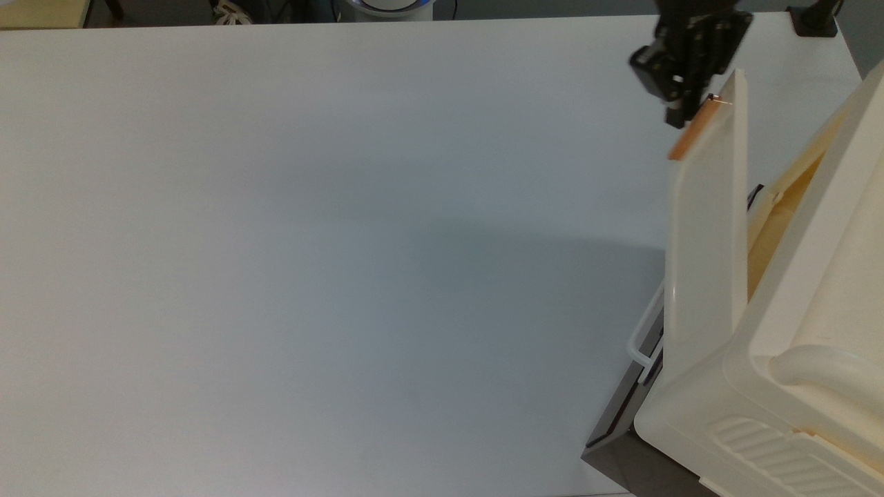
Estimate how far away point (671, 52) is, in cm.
55.0
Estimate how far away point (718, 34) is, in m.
0.55
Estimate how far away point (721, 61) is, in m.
0.59
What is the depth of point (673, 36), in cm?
53.5
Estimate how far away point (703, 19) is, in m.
0.54
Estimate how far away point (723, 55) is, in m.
0.59
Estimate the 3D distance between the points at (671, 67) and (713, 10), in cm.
7.3
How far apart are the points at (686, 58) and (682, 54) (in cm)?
0.5
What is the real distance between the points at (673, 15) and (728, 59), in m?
0.10
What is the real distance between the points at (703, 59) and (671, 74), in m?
0.03
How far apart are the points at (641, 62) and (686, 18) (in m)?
0.05
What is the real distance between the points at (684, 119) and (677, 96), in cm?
2.9
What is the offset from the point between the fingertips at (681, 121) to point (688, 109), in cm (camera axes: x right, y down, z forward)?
0.4, -1.1, -0.6
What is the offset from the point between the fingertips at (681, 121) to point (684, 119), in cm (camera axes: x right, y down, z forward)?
-0.5, 0.1, -1.8
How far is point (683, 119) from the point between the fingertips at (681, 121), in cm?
2.0
